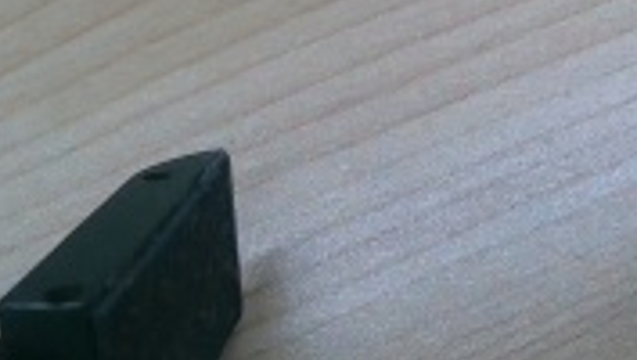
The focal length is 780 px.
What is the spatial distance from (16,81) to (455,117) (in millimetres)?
71

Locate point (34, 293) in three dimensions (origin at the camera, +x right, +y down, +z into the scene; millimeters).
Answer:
(-22, 9, 67)

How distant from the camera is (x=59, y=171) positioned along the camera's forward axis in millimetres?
126

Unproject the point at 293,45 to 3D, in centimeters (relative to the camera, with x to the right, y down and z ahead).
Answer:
(-0.4, -2.2, 13.1)

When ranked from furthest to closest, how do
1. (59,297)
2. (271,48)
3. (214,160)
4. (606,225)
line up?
(271,48)
(606,225)
(214,160)
(59,297)

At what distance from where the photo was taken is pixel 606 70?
0.12 m

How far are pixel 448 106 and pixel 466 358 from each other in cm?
4.0

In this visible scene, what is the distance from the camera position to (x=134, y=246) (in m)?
0.07

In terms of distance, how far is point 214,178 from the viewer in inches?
3.45

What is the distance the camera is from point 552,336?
10.5 cm

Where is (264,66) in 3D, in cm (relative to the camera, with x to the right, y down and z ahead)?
(-0.8, -1.9, 13.0)

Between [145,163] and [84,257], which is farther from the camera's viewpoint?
[145,163]

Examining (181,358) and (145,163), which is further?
(145,163)

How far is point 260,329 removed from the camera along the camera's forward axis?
0.11 metres

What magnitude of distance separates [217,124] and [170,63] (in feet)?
0.05

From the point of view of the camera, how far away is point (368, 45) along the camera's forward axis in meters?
0.13

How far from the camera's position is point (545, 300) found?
0.11m

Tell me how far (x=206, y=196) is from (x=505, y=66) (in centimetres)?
6.1

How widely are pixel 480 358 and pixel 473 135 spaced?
3.5 cm

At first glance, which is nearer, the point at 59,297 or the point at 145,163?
the point at 59,297

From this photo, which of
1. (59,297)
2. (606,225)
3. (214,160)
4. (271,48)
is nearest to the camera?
(59,297)

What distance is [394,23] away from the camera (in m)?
0.13
